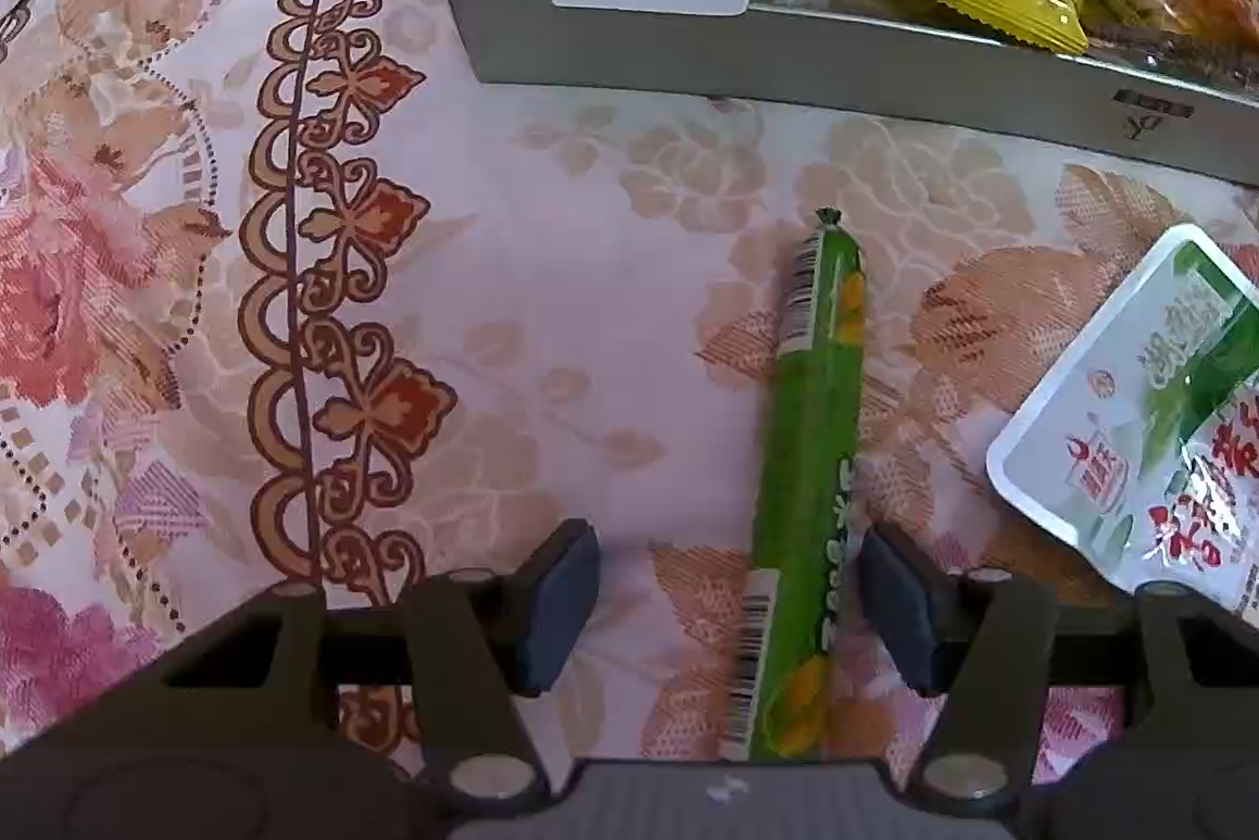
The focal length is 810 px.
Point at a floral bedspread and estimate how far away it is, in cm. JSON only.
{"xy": [226, 296], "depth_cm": 17.2}
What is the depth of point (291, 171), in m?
0.190
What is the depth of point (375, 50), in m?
0.213
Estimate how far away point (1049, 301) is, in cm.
18.8
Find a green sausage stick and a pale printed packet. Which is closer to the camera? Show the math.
Green sausage stick: pixel (776, 717), depth ≈ 13.6 cm
Pale printed packet: pixel (1192, 443), depth ≈ 16.9 cm
Comparison: 13.6 < 16.9
Answer: green sausage stick
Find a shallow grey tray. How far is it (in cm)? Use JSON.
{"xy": [781, 55], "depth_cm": 19.2}
